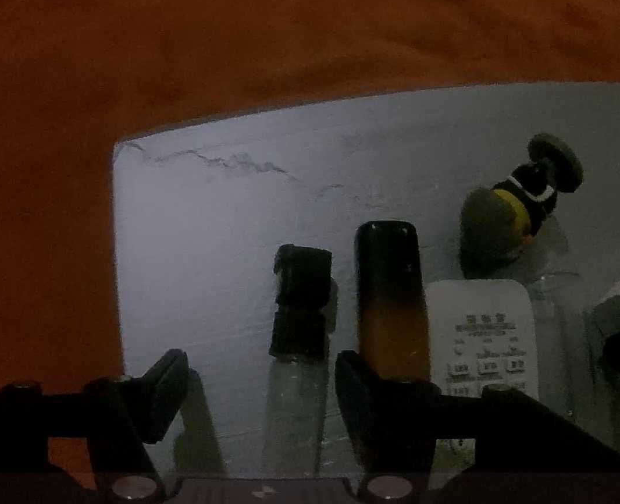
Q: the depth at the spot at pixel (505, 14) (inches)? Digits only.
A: 13.2
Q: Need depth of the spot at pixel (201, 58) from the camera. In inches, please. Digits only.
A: 11.6
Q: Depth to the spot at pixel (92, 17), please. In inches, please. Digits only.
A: 12.2
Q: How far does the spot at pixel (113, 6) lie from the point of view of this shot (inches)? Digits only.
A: 12.4
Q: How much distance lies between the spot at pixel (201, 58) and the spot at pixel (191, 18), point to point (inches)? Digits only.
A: 2.0
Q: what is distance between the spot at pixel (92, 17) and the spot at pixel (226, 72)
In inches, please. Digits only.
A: 6.1
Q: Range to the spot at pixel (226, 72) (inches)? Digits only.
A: 11.4
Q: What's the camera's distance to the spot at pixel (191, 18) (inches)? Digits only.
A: 12.2
